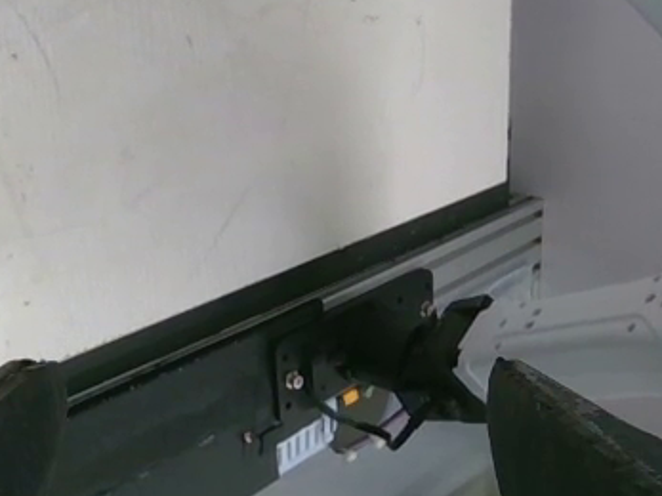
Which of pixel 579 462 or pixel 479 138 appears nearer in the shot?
pixel 579 462

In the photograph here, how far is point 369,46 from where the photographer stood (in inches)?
24.72

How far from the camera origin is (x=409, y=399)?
620mm

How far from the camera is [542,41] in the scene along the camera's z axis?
31.94 inches

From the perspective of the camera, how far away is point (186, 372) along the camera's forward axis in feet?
1.806

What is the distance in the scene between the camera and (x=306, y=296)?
2.074 feet

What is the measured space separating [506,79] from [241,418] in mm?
402

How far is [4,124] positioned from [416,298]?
408 millimetres

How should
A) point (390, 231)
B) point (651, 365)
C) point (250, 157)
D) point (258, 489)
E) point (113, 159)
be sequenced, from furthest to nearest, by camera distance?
point (390, 231)
point (258, 489)
point (250, 157)
point (113, 159)
point (651, 365)

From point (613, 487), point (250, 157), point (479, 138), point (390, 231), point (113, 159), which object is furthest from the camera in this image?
point (479, 138)

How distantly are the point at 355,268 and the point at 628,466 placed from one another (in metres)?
0.578

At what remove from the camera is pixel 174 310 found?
20.85 inches

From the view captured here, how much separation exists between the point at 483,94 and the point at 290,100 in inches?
9.64

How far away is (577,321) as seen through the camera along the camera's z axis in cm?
47.0

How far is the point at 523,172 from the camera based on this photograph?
87.6 cm

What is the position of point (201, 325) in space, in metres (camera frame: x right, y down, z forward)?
(-0.089, 0.052, 0.556)

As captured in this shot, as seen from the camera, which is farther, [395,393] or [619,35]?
[619,35]

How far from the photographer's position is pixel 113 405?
1.674 feet

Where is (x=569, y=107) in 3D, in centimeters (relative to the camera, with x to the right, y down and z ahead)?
(22.9, -13.5, 82.0)

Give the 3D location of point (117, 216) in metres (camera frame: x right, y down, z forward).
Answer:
(-0.127, -0.019, 0.485)

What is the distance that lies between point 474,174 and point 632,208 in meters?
0.171

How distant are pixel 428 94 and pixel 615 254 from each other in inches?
11.34

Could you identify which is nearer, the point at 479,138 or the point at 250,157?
the point at 250,157
